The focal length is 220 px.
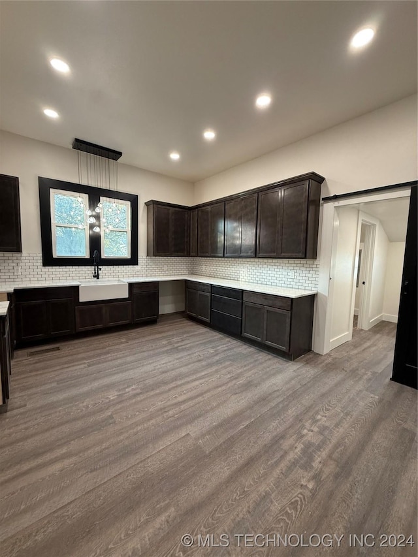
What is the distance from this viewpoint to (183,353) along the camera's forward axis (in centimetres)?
337

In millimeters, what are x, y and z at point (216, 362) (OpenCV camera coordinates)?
(104, 1167, 3104)

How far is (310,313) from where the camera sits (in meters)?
3.41

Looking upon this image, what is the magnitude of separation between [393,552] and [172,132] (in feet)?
14.8

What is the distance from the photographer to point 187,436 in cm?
184

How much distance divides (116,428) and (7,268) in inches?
130

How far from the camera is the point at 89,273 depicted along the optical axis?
440 centimetres

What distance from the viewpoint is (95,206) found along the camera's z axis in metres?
4.38

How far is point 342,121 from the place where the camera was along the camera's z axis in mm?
3039

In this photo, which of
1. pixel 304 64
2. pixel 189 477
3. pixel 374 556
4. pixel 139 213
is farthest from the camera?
pixel 139 213

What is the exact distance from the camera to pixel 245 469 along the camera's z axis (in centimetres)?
158

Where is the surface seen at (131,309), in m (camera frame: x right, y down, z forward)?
(-1.51, 0.61, 4.38)

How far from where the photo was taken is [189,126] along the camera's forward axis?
322 centimetres

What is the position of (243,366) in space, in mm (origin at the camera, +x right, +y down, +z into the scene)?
(473, 1185, 3033)

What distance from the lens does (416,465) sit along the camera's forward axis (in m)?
1.64

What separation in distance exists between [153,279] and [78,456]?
3.45 meters

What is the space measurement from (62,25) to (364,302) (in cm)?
571

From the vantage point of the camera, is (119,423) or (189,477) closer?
(189,477)

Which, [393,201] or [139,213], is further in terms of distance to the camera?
[139,213]

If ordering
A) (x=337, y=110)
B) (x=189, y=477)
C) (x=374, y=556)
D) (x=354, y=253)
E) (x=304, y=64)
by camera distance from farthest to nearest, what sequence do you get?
(x=354, y=253)
(x=337, y=110)
(x=304, y=64)
(x=189, y=477)
(x=374, y=556)

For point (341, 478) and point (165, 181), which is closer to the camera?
point (341, 478)

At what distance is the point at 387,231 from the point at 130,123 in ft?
17.3

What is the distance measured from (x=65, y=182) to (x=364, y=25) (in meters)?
4.43
